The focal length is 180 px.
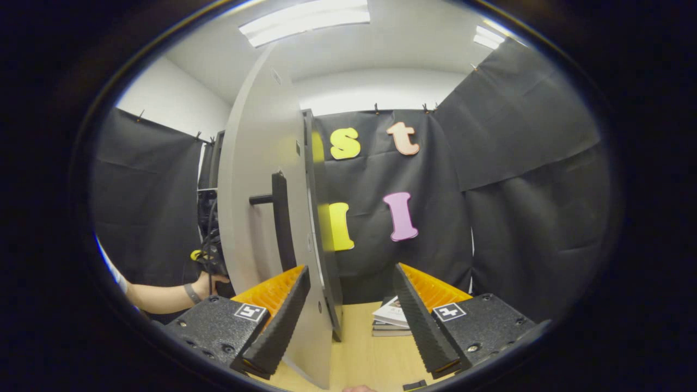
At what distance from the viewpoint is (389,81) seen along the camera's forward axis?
112.8 centimetres

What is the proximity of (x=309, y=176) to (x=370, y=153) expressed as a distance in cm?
61.0

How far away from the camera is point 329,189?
0.946m

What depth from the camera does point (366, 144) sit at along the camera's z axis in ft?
3.197

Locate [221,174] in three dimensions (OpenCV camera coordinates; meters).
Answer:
(-0.115, -0.026, 0.122)

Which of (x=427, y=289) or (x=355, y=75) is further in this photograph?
(x=355, y=75)

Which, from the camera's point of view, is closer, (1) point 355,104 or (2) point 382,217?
(2) point 382,217

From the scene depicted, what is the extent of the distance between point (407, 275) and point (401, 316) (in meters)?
0.463

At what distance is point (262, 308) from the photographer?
0.235ft

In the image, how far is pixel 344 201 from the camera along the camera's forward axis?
3.038 feet

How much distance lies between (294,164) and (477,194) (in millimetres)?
889

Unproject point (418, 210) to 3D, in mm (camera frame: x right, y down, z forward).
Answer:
(354, 61, 864)

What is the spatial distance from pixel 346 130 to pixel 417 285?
1056mm

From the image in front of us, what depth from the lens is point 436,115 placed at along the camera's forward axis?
36.20 inches

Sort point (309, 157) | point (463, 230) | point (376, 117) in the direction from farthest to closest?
point (376, 117)
point (463, 230)
point (309, 157)

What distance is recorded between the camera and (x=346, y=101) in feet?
3.687

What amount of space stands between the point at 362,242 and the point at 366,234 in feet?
0.161

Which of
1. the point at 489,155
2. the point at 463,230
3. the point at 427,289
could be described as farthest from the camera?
the point at 463,230

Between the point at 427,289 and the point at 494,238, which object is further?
the point at 494,238

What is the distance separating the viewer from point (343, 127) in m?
1.009

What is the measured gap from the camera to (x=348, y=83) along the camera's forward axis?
118.1cm

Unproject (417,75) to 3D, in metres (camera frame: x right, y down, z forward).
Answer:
(0.611, -1.289, 1.115)

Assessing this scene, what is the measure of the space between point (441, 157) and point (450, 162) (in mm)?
64
